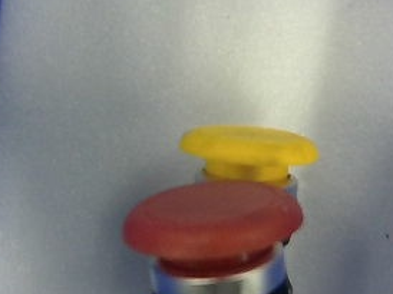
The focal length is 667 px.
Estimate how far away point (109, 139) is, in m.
0.213
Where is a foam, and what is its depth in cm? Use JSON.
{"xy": [370, 75], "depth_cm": 21.2}
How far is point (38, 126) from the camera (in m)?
0.213
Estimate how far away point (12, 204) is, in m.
0.213
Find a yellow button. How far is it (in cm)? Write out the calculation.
Pixel: (250, 147)
Endpoints: (179, 145), (311, 163)
Apparent size = √((311 − 179)² + (163 − 145)²) = 133 px
Actual size ≈ 3.6 cm
Depth = focal length × actual size ÷ apparent size = 667 × 3.6 ÷ 133 = 18.1 cm
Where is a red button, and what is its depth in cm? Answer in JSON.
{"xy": [212, 218], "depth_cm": 14.6}
